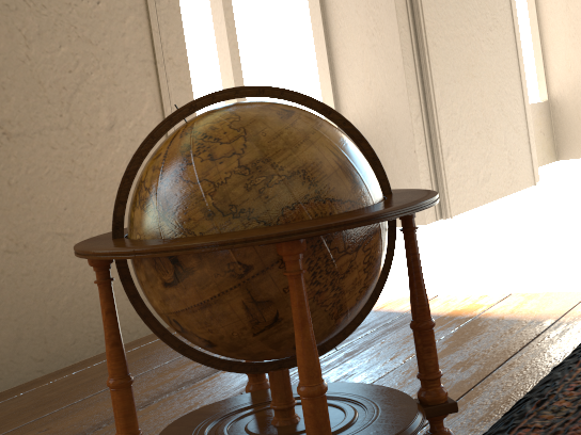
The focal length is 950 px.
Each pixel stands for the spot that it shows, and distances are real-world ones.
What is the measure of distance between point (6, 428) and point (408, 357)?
6.81 feet

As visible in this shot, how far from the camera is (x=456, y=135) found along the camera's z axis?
11403 mm

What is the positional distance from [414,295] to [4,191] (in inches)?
122

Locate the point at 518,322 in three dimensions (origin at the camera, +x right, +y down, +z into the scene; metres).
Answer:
(1.29, 0.59, 5.44)

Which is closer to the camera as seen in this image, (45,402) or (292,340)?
(292,340)

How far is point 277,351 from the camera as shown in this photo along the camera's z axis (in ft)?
10.3

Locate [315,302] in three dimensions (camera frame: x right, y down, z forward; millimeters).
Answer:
(78, 267, 3005)

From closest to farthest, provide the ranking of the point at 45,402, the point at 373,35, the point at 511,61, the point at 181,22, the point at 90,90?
the point at 45,402
the point at 90,90
the point at 181,22
the point at 373,35
the point at 511,61

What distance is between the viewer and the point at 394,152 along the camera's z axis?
10.8 m

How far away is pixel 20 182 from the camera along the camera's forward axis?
18.9ft

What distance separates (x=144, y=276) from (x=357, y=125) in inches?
318

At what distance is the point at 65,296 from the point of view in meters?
6.00

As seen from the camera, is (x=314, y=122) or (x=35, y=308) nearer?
(x=314, y=122)

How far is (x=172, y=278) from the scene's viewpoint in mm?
3005

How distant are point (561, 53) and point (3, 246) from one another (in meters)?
13.9

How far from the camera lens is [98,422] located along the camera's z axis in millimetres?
4600

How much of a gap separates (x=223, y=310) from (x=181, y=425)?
754 mm

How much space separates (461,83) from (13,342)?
751 centimetres

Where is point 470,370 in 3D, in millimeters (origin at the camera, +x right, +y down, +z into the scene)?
(861, 733, 4605)

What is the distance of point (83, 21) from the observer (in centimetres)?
630

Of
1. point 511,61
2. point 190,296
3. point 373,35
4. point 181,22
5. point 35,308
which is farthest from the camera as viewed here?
point 511,61

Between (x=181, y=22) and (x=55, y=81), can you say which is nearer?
(x=55, y=81)

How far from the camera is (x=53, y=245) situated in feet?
19.5
